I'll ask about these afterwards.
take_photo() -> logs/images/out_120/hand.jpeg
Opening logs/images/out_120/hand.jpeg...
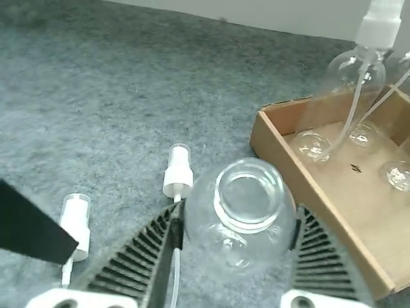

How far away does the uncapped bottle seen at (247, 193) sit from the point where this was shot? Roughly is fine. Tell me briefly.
Looks like 4 in.
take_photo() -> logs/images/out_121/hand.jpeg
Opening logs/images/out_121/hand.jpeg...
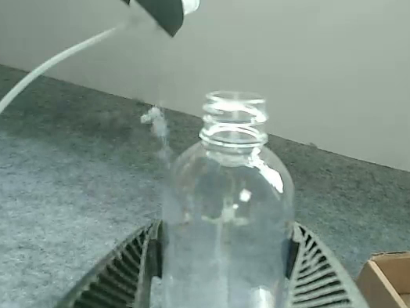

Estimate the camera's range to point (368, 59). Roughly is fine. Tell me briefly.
Around 15 in.
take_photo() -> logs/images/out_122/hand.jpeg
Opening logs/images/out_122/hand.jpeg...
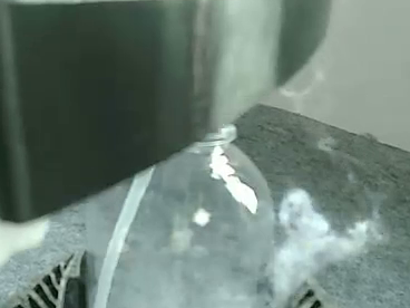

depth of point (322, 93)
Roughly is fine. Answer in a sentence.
The depth is 18 in.
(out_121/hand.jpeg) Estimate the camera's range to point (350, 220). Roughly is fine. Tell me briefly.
13 in.
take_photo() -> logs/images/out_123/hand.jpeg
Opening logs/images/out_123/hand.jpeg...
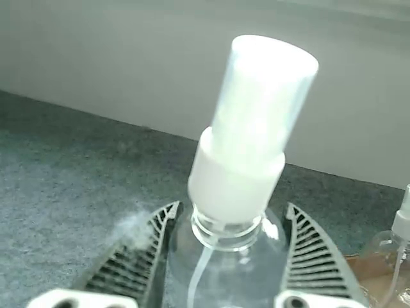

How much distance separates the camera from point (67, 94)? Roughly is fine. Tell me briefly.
About 22 in from the camera.
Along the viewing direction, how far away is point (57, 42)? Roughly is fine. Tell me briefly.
Roughly 20 in.
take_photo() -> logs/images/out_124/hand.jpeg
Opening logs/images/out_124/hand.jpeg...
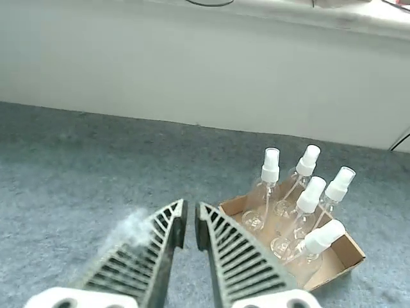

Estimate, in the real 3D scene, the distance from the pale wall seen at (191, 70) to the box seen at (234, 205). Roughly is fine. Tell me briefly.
Roughly 10 in in a straight line.
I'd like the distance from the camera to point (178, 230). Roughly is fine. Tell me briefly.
Depth: 4 in.
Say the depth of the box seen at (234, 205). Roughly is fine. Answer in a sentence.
The depth is 17 in.
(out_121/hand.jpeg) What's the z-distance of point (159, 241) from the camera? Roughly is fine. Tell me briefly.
Looks like 5 in.
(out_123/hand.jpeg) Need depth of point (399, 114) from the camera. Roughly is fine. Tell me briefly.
Somewhere near 16 in.
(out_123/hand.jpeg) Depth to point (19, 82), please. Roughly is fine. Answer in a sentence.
Point (19, 82) sits about 23 in away.
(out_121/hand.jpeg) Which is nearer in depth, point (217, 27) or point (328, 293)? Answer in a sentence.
Point (328, 293) is the nearer one.
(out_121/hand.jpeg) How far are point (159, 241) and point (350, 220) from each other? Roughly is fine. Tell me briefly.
Just about 10 in.
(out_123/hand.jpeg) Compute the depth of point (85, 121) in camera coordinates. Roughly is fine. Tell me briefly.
Maybe 21 in.
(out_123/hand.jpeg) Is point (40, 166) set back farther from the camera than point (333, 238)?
Yep.
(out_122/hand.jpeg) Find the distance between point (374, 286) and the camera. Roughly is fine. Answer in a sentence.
The depth is 12 in.
